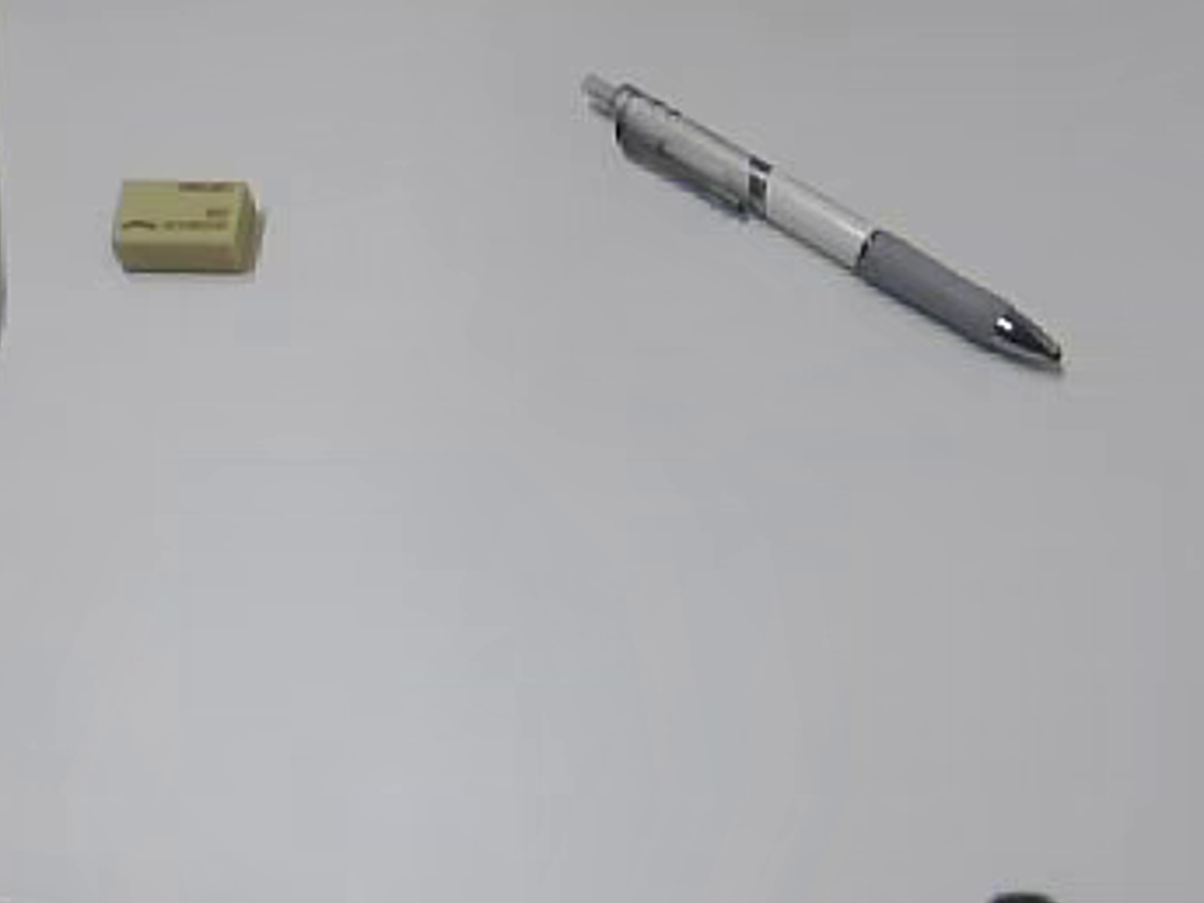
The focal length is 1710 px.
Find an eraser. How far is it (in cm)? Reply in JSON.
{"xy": [173, 229], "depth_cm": 42.9}
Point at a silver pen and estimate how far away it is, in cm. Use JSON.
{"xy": [663, 134], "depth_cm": 43.7}
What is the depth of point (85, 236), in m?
0.444
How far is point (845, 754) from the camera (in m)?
0.361
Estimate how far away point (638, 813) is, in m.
0.359
